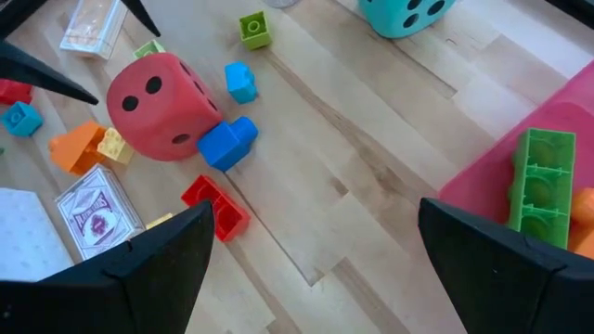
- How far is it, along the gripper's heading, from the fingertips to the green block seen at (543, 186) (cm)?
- 12.1 centimetres
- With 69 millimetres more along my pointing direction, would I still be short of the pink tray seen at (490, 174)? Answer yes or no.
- yes
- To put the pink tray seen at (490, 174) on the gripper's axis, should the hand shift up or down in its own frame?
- down
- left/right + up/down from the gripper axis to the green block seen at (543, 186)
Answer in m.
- right by 0.186 metres / down by 0.043 metres
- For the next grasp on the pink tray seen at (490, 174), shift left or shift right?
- right
